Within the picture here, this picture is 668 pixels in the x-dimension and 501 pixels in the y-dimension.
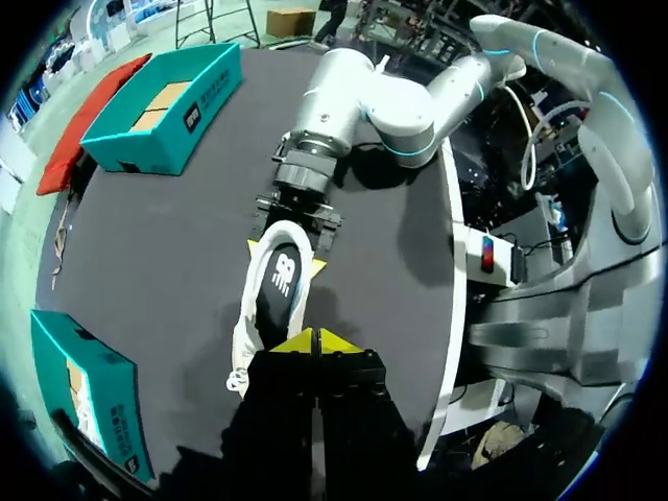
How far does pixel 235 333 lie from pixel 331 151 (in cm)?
31.2

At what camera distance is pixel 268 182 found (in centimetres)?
40.1

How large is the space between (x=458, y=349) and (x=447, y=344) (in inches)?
1.89

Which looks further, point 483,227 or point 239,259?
point 483,227

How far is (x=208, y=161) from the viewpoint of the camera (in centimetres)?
39.1

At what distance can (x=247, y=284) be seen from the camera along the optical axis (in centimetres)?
27.8

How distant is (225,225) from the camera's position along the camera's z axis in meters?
0.36

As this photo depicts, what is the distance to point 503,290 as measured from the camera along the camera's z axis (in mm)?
606

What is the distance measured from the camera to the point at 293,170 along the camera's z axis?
23.7 centimetres

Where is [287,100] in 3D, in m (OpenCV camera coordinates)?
(-0.101, -0.385, 0.471)

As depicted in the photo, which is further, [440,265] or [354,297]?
[440,265]

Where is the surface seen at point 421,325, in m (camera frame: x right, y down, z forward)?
(0.180, 0.143, 0.378)

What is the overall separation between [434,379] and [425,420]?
0.10 m

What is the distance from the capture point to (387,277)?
1.285 ft

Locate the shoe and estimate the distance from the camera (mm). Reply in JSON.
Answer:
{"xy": [275, 287], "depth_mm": 313}

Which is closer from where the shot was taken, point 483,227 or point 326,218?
point 326,218

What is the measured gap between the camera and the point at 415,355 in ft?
1.18

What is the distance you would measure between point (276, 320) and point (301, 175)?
0.20m
